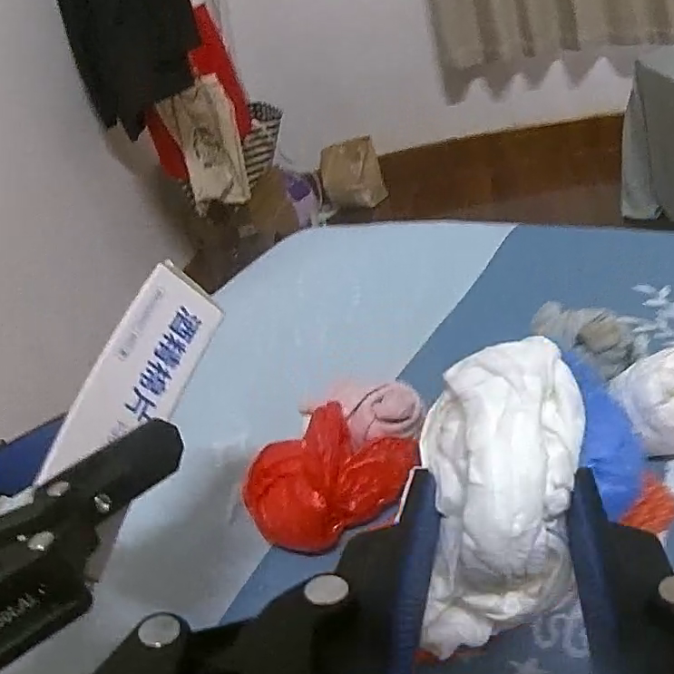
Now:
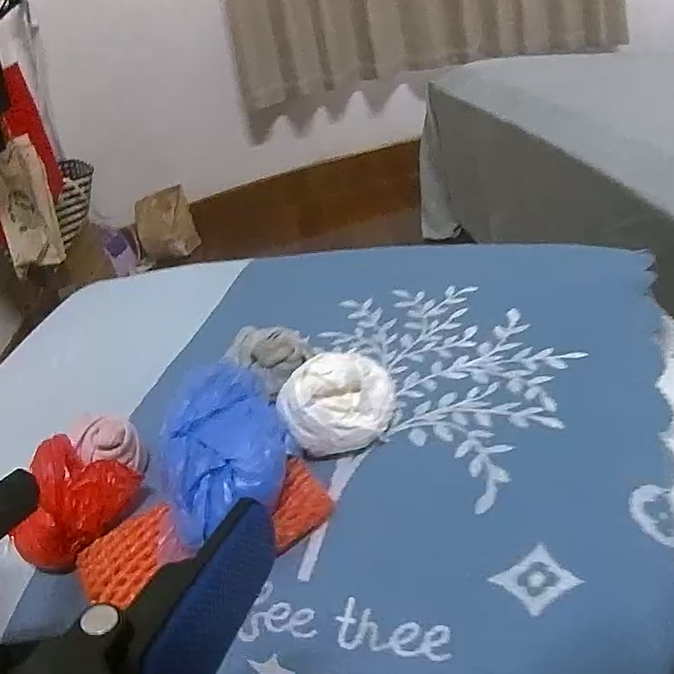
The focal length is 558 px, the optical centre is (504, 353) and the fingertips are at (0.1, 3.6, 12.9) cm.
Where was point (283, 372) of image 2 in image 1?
[611, 361]
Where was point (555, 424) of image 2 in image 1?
out of view
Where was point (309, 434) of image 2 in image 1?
[654, 433]
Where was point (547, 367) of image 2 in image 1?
out of view
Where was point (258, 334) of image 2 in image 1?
[578, 314]
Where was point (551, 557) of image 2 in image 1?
out of view
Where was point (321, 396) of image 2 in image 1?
out of view
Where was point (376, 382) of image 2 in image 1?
out of view
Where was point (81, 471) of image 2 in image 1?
[361, 446]
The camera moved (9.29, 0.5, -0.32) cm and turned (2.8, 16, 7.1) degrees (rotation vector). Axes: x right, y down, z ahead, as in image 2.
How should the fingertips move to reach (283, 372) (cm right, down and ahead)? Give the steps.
Same point in image 1: (611, 361)
Lens distortion: too large to triangulate
Depth by eye ≈ 27.9 cm
Right of the camera ≈ -11.7 cm
Down from the camera ≈ 1.0 cm
From the fingertips = (right, down, depth) - fingertips = (-11.7, 1.0, 27.9) - (0.1, 3.6, 12.9) = (-11.8, -2.6, 15.0) cm
If I closed now, would that point be between the fingertips? no
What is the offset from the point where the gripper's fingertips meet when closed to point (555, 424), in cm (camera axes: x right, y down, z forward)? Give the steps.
Same point in image 1: out of view, so can't triangulate
Depth by eye ≈ 26.7 cm
Right of the camera = (x - centre x) · depth / focal length = (555 - 504) · 26.7 / 558 = 2.4 cm
Down from the camera = (y - centre y) · depth / focal length = (424 - 353) · 26.7 / 558 = 3.4 cm
From the fingertips = (right, down, depth) - fingertips = (2.4, 3.4, 26.7) - (0.1, 3.6, 12.9) = (2.3, -0.2, 13.8) cm
If I closed now, would that point be between the fingertips? no
